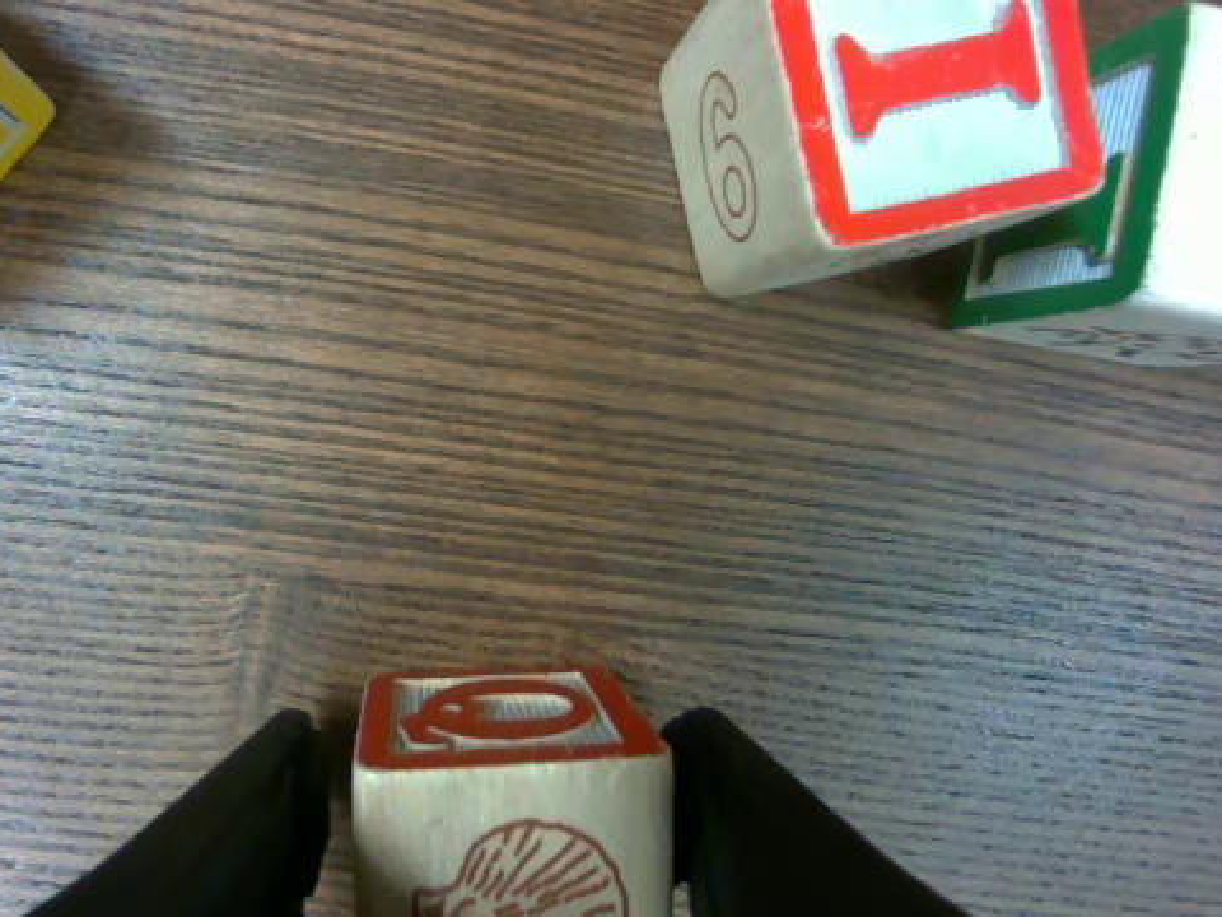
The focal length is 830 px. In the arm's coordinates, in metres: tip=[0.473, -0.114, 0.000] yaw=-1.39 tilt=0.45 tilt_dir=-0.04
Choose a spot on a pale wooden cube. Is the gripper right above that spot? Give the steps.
Pale wooden cube: pixel (510, 813)
Spot straight below the gripper: (500, 752)
Offset right in the image ≈ -0.001 m
Offset up in the image ≈ 0.001 m
Image right, in the arm's axes = (cos(yaw), sin(yaw)) = (cos(-1.39), sin(-1.39)) = (0.180, -0.984)
Image up, in the arm's axes = (-sin(yaw), cos(yaw)) = (0.984, 0.180)
Move = offset right · image right + offset up · image up = -0.001 · (0.180, -0.984) + 0.001 · (0.984, 0.180) = (0.001, 0.001) m
New position = tip + move = (0.473, -0.114) + (0.001, 0.001) = (0.474, -0.113) m
Length of the move = √(0.001² + 0.001²) = 0.001 m
Lined up (within 0.02 m)? 0.001 < 0.02, so yes
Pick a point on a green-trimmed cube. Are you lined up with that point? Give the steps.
Green-trimmed cube: pixel (1192, 217)
Spot straight below the gripper: (500, 752)
Offset right in the image ≈ 0.065 m
Offset up in the image ≈ 0.057 m
Image right, in the arm's axes = (cos(yaw), sin(yaw)) = (cos(-1.39), sin(-1.39)) = (0.180, -0.984)
Image up, in the arm's axes = (-sin(yaw), cos(yaw)) = (0.984, 0.180)
Move = offset right · image right + offset up · image up = 0.065 · (0.180, -0.984) + 0.057 · (0.984, 0.180) = (0.068, -0.054) m
New position = tip + move = (0.473, -0.114) + (0.068, -0.054) = (0.541, -0.168) m
Length of the move = √(0.068² + (-0.054)²) = 0.087 m
Lined up (within 0.02 m)? 0.087 ≥ 0.02, so no
